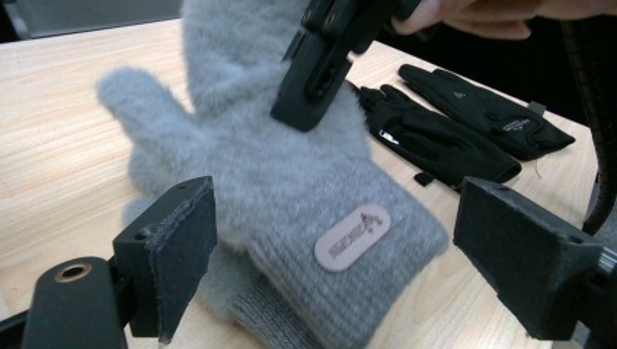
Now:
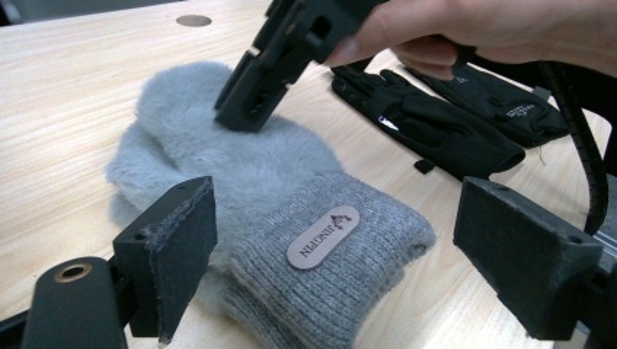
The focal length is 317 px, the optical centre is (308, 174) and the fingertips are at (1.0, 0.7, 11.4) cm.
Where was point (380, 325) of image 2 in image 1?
[382, 332]
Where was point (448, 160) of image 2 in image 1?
[447, 173]
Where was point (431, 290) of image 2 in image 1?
[431, 298]
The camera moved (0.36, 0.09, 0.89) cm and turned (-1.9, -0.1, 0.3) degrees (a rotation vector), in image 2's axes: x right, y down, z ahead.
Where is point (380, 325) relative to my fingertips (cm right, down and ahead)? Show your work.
In image 1: (382, 332)
Lens distortion: small
With the camera's turn undone = (382, 332) rotated by (1.9, 0.1, -0.3) degrees = (382, 319)
Parallax in y = 319 − 325 = -6 px, too small to triangulate
Estimated depth ≈ 17.7 cm
Right of the camera = (x − centre x) × depth / focal length = (380 − 308) × 17.7 / 317 = 4.0 cm
Down from the camera = (y − centre y) × depth / focal length = (325 − 174) × 17.7 / 317 = 8.4 cm
Offset = (right, down, depth) − fingertips = (4.0, 8.4, 17.7) − (1.0, 0.7, 11.4) = (3.0, 7.7, 6.3) cm
Between the fingers? no
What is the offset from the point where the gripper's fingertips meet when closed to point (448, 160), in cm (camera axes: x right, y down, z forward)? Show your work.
In image 1: (447, 173)
Lens distortion: small
With the camera's turn undone = (447, 173) rotated by (1.9, 0.1, -0.3) degrees = (448, 162)
Parallax in y = 162 − 160 = 2 px, too small to triangulate
Estimated depth ≈ 27.3 cm
Right of the camera = (x − centre x) × depth / focal length = (448 − 308) × 27.3 / 317 = 12.1 cm
Down from the camera = (y − centre y) × depth / focal length = (160 − 174) × 27.3 / 317 = -1.2 cm
Offset = (right, down, depth) − fingertips = (12.1, -1.2, 27.3) − (1.0, 0.7, 11.4) = (11.1, -1.9, 15.9) cm
Between the fingers? no
